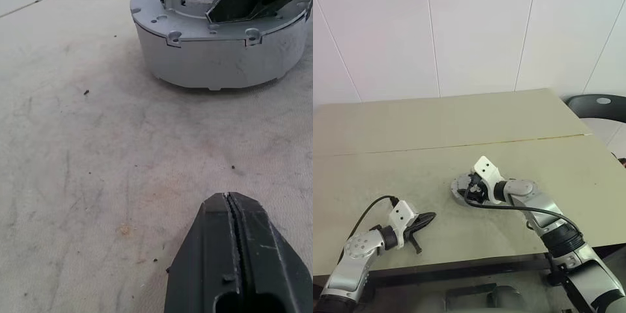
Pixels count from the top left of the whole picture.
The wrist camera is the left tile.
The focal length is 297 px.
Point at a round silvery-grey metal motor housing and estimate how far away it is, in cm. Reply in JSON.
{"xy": [219, 48], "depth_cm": 11.9}
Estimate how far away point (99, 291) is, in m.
0.081
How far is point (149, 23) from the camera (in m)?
0.129
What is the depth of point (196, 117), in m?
0.126
